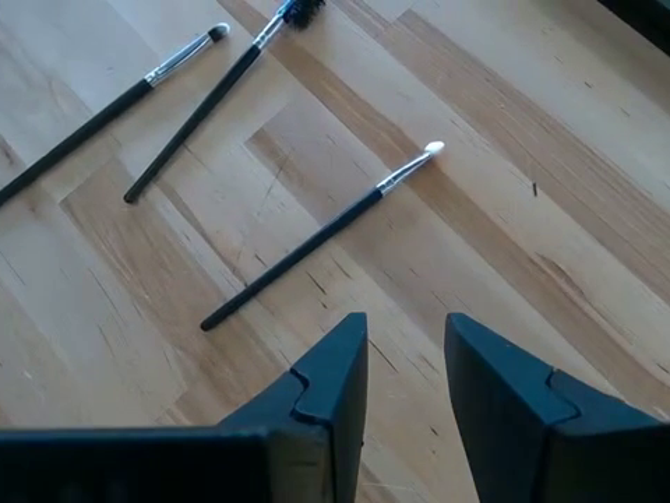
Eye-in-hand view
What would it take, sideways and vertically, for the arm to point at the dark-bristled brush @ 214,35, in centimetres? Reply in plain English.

For the TCP to aim directly at the dark-bristled brush @ 214,35, the required in-plane correction is 9 cm left and 8 cm up.

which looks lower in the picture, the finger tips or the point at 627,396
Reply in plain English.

In the picture, the point at 627,396 appears lower than the finger tips.

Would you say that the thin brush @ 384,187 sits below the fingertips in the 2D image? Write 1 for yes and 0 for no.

0.

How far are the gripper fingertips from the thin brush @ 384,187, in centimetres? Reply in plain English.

From the end effector fingertips to the thin brush @ 384,187 it is 12 cm.

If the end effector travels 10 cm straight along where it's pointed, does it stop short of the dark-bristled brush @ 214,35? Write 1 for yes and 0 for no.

1

